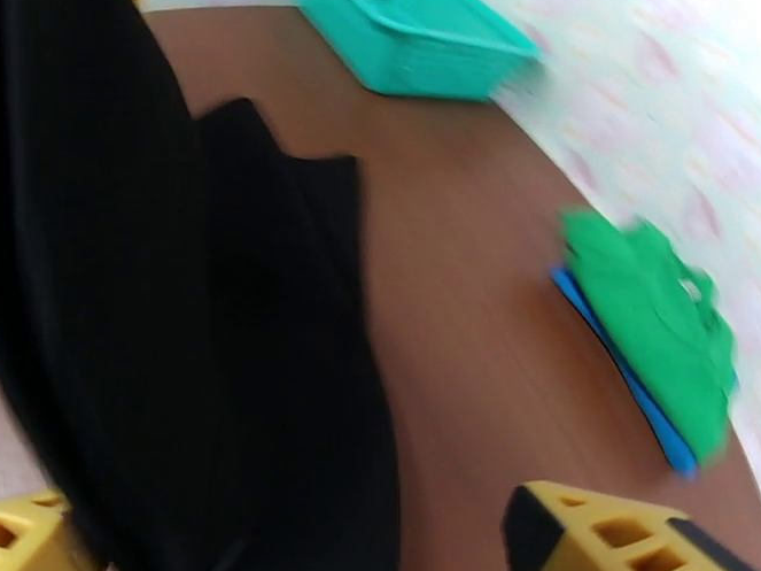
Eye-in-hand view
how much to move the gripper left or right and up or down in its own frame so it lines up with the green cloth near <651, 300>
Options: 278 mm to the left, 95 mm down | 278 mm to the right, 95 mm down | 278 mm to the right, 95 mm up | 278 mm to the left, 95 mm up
278 mm to the right, 95 mm down

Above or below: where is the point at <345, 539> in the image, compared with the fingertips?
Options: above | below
below

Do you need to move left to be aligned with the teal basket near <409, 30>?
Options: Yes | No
No

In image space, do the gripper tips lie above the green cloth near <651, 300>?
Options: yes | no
no

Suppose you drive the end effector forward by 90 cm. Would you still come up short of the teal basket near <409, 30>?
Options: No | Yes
No

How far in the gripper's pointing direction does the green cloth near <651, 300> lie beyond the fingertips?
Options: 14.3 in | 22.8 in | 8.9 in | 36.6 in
8.9 in

